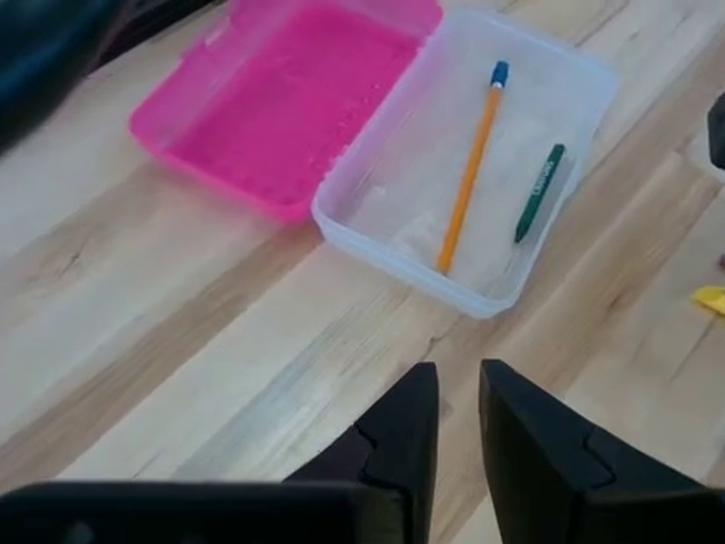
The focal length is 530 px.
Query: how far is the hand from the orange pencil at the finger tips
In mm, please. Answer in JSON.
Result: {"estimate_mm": 337}
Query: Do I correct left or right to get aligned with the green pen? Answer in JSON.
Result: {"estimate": "right"}
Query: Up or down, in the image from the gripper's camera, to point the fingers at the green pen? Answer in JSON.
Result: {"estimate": "up"}
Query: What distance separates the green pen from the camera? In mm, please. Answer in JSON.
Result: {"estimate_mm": 369}
